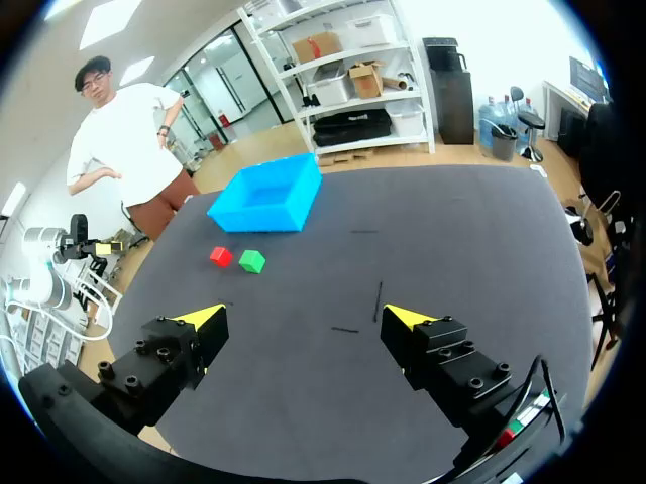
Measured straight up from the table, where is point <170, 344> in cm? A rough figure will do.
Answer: 22
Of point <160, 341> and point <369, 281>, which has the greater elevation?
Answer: point <160, 341>
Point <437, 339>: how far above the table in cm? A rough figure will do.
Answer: 18
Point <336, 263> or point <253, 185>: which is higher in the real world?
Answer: point <253, 185>
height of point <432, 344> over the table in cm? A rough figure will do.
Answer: 18
